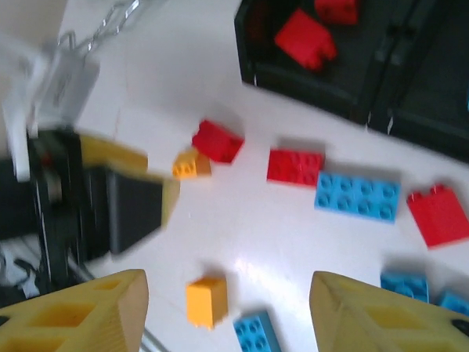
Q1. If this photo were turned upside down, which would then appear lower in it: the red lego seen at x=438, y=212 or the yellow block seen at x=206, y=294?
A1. The red lego.

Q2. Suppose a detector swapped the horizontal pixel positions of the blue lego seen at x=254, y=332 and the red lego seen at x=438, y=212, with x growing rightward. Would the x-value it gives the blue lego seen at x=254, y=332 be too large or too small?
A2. Too large.

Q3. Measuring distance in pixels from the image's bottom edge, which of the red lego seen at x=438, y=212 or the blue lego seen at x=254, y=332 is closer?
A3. The blue lego.

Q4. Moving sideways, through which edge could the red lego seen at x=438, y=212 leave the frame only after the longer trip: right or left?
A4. Left.

